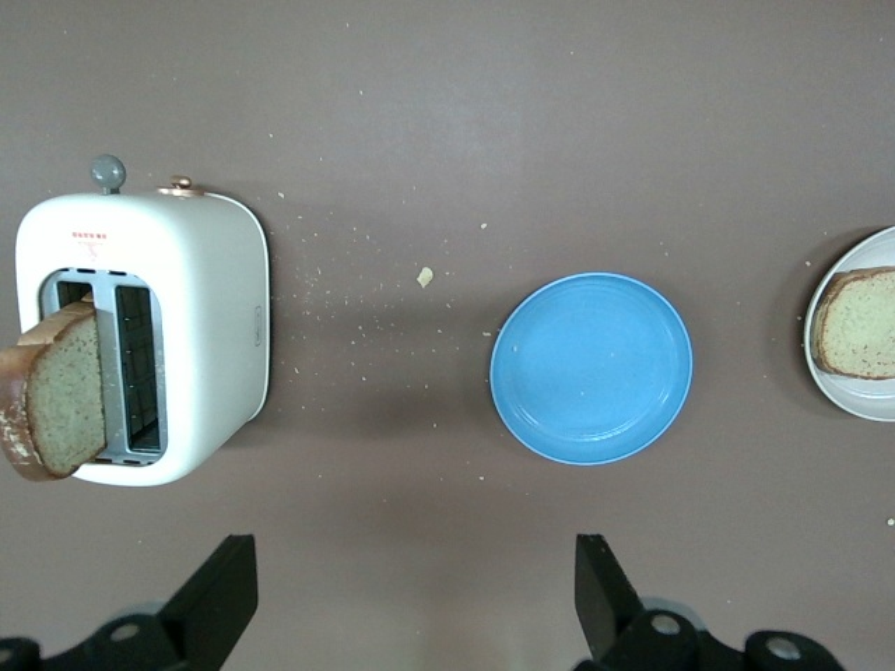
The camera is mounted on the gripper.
Operator: Give me the width of the blue plate, please. (in cm)
Robot: 19.8
Operator: Find the distance between the bread slice located at (51, 378) and the camera. (in cm)
Robot: 34.6
